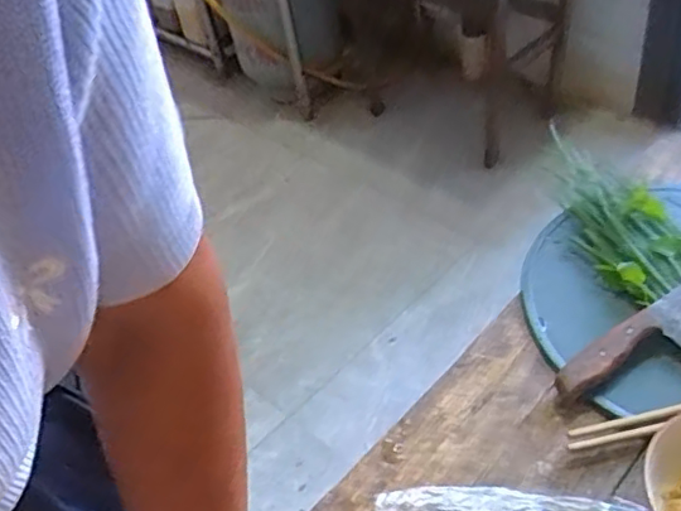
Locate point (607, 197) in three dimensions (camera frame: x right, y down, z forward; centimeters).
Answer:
(30.2, -6.6, 77.6)

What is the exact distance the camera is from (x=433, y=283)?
1472 millimetres

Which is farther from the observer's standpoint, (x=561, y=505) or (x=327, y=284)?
(x=327, y=284)

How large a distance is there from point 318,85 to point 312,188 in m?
0.320

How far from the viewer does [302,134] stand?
73.64 inches

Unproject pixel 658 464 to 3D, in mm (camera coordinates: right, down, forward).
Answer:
(250, 164, 532)

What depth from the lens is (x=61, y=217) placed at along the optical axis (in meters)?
0.235

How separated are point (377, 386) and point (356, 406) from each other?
0.063 meters

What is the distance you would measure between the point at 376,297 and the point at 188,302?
119.5cm

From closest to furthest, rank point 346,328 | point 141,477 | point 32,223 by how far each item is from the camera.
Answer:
1. point 32,223
2. point 141,477
3. point 346,328

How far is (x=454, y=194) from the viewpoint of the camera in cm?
169.3

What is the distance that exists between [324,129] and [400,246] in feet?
1.784

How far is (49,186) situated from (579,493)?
0.486 m

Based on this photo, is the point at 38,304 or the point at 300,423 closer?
the point at 38,304

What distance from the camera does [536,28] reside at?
5.710 ft

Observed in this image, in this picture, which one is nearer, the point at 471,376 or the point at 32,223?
the point at 32,223

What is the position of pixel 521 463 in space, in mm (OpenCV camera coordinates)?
(154, 178, 589)

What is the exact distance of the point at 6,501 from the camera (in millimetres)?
404

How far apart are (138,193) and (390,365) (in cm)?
117.7

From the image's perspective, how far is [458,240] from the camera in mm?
1563

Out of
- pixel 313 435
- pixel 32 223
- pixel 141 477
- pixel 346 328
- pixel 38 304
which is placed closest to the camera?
pixel 32 223

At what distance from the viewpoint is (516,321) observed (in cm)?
69.6

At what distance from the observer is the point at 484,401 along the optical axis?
24.97 inches
